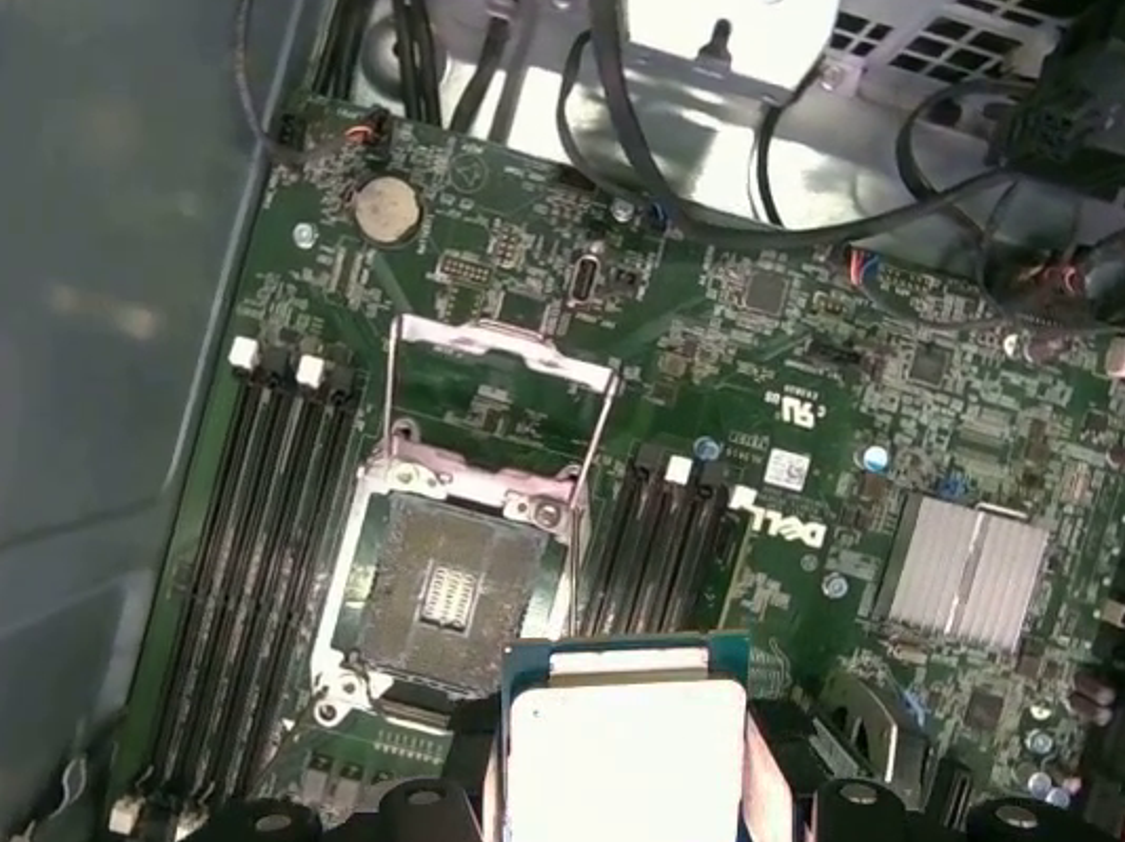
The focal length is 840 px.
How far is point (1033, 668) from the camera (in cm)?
27.8
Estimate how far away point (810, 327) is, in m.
0.273
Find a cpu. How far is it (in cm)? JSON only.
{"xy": [624, 777], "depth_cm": 14.3}
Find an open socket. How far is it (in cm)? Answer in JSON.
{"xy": [447, 592], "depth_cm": 26.8}
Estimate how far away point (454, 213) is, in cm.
26.7
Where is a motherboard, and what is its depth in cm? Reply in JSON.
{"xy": [835, 339], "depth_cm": 27.3}
